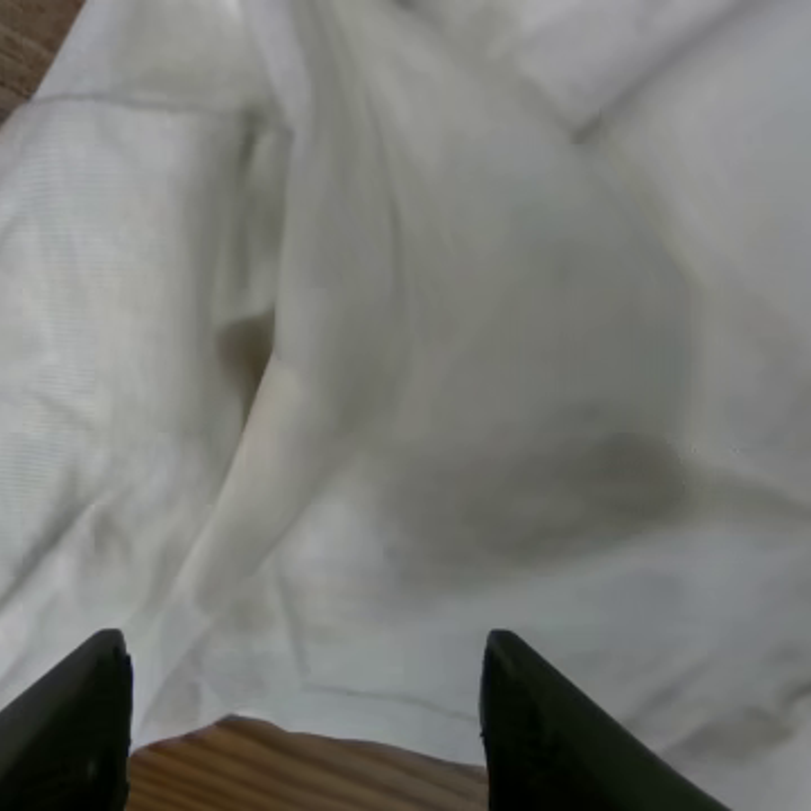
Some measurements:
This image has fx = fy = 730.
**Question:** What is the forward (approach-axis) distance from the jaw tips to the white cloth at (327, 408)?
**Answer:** approximately 5.9 cm

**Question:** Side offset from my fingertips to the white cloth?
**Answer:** 0.4 cm to the right

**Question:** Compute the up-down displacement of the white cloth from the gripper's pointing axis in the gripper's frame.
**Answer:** 0.8 cm up

